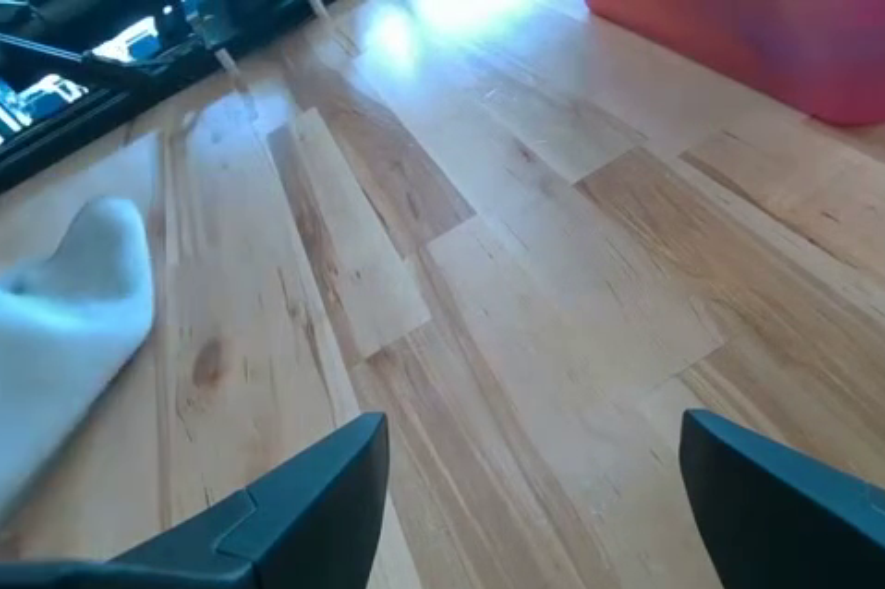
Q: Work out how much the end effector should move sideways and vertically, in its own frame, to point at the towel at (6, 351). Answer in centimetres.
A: 23 cm left / 5 cm down
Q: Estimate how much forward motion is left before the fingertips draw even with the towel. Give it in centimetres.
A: 16 cm
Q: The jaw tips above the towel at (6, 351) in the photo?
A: no
